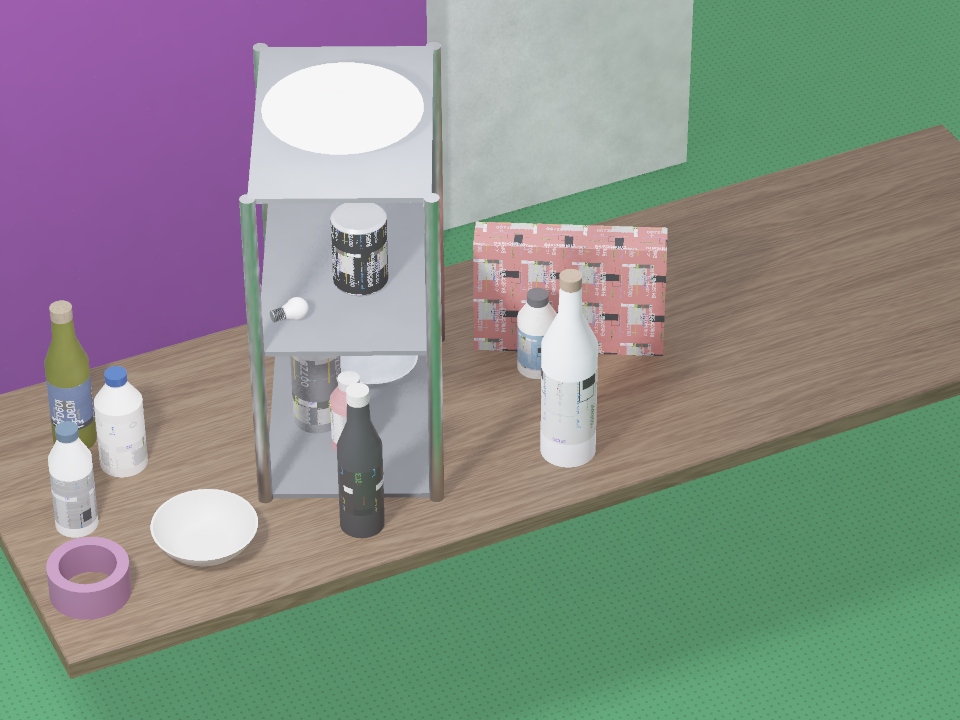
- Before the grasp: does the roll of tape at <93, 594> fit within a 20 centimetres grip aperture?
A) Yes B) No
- A)
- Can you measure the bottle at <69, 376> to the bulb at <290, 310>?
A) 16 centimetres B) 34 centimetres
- B)
